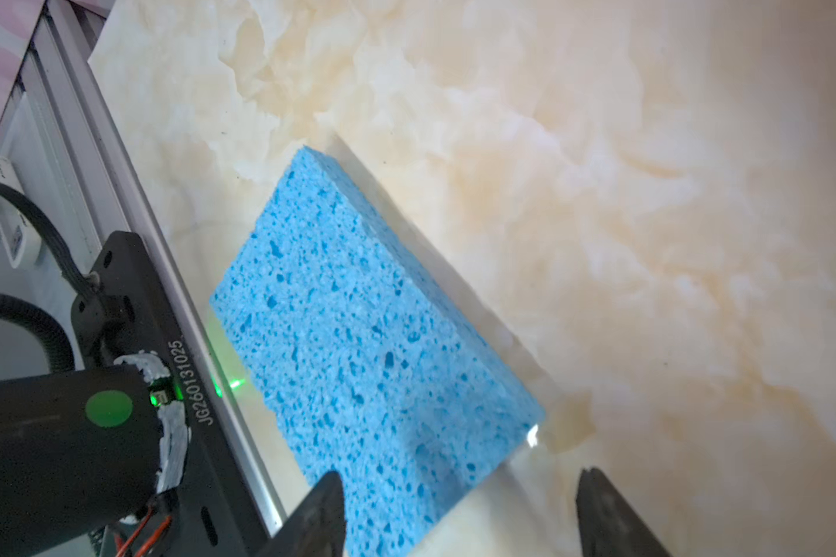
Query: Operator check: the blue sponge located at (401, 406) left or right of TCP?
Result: I'd say left.
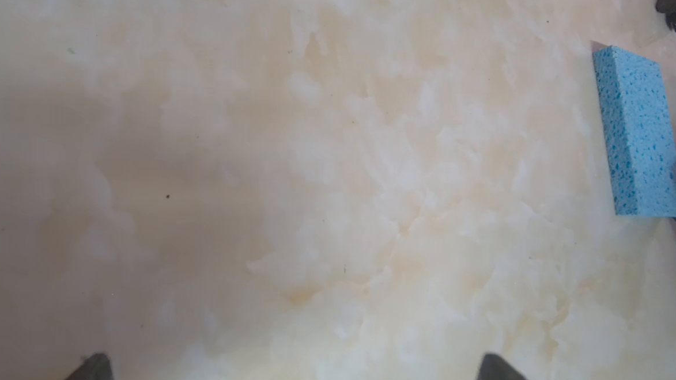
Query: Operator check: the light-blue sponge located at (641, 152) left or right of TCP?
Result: I'd say right.
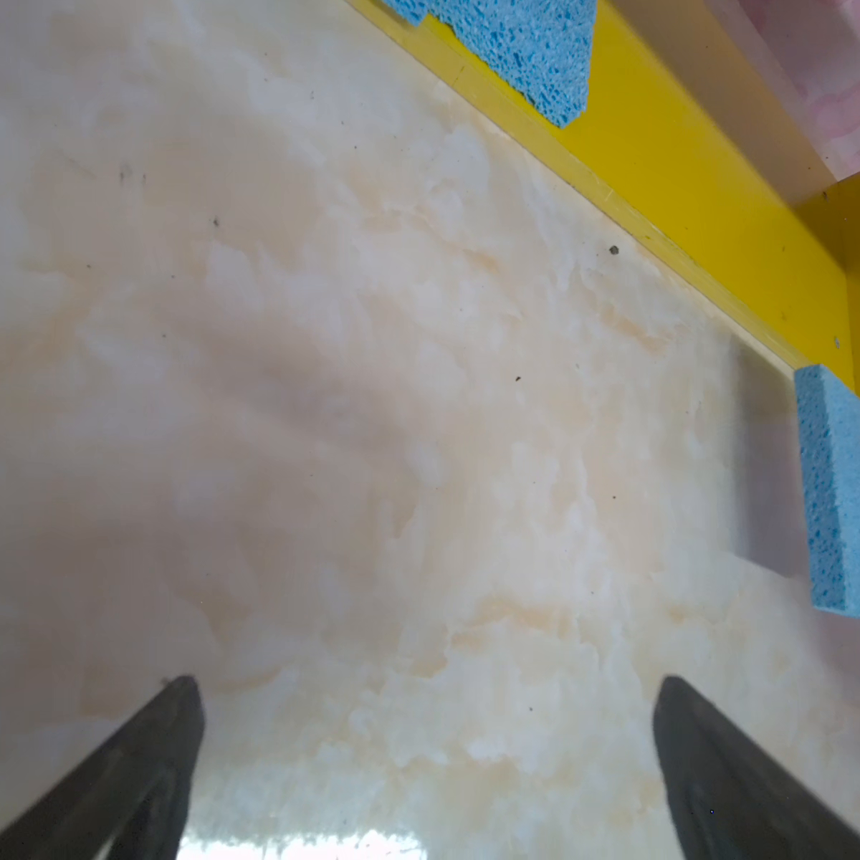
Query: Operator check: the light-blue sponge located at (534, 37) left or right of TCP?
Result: I'd say right.
